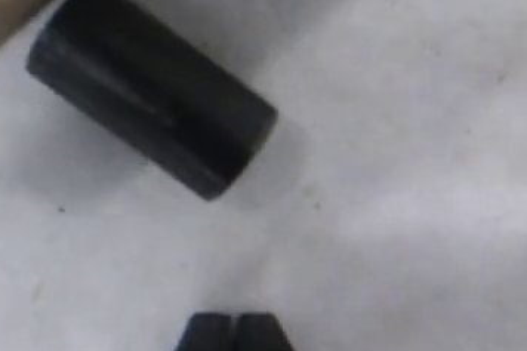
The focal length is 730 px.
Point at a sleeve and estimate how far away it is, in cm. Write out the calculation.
Pixel: (153, 86)
Endpoints: (53, 16), (249, 162)
Size in pixels = √((249 − 53)² + (162 − 16)²) = 244 px
Actual size ≈ 3.4 cm
Depth = focal length × actual size ÷ size in pixels = 730 × 3.4 ÷ 244 = 10.2 cm
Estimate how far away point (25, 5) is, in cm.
9.4
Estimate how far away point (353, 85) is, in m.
0.118
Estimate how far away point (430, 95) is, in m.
0.119
